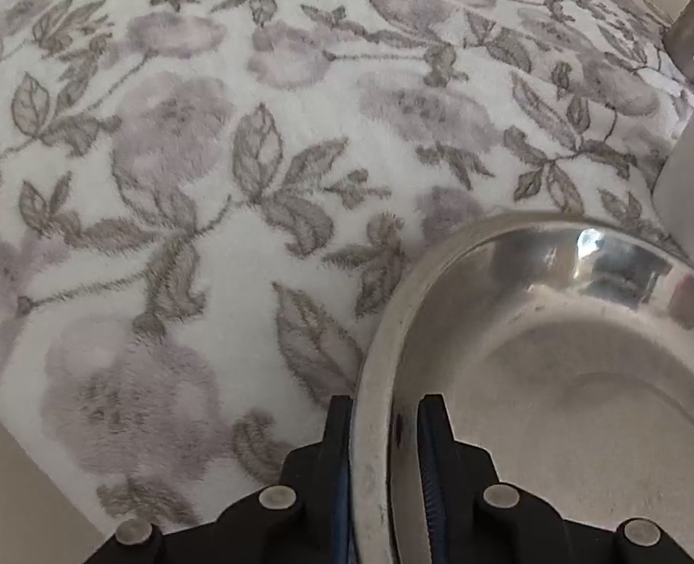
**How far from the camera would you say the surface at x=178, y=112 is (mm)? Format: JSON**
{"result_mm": 207}

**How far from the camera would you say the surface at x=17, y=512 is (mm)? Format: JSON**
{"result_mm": 121}

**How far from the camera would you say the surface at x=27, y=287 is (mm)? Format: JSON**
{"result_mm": 158}

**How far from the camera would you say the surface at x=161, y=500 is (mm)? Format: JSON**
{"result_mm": 134}

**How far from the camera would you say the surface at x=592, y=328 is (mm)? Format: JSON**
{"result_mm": 168}

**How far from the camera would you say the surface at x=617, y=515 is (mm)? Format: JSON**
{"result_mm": 134}

